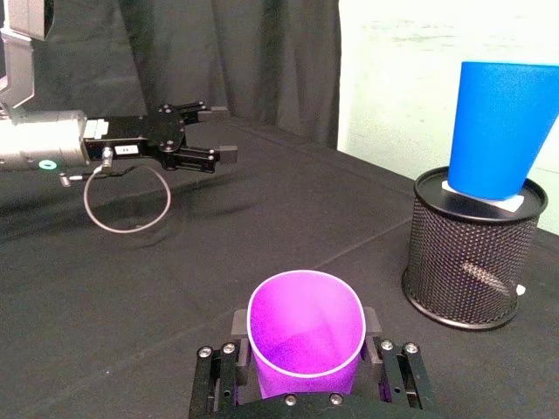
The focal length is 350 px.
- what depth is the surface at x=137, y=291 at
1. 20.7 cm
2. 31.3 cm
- 2
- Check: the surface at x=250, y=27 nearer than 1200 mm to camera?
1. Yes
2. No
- 1
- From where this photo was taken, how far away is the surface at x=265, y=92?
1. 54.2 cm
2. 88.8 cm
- 2
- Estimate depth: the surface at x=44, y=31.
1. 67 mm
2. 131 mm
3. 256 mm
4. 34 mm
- 3
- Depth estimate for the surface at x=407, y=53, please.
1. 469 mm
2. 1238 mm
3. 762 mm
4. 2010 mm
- 3
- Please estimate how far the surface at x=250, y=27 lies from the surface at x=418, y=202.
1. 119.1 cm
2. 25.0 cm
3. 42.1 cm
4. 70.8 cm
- 4
